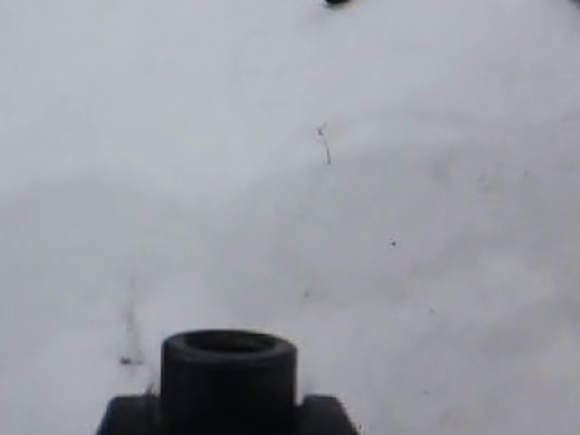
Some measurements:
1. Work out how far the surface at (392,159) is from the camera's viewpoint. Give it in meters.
Depth: 0.344 m.
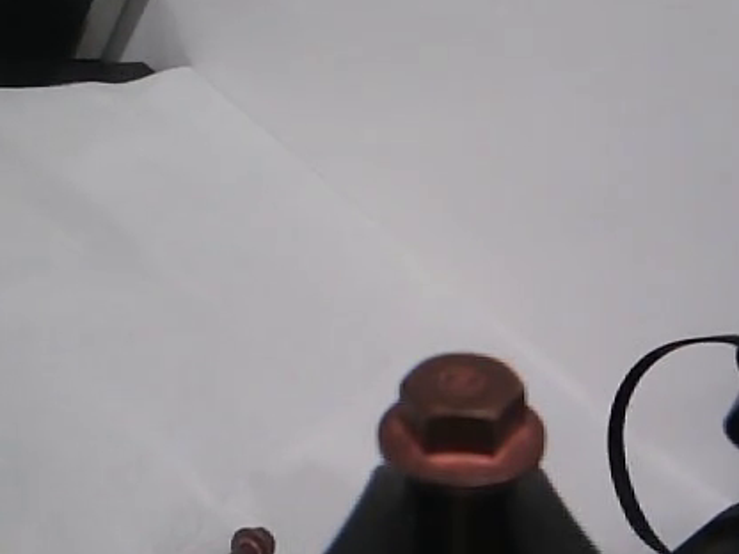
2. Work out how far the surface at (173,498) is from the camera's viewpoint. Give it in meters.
Depth: 0.393 m.
